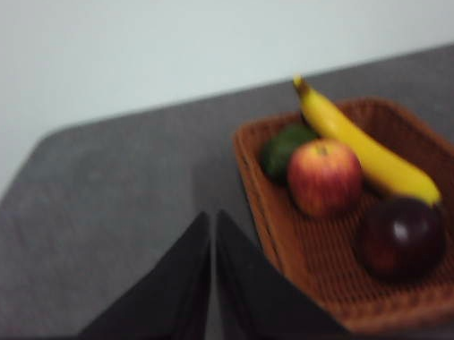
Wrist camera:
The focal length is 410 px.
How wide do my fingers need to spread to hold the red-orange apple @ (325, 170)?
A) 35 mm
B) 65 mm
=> B) 65 mm
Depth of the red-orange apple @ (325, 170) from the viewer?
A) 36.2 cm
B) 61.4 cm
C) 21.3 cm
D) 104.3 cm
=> A) 36.2 cm
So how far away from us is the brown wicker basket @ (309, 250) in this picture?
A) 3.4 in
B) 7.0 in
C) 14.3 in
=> C) 14.3 in
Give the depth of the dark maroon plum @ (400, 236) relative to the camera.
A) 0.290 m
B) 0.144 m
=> A) 0.290 m
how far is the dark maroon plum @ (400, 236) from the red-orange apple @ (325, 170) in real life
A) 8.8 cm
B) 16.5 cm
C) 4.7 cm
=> A) 8.8 cm
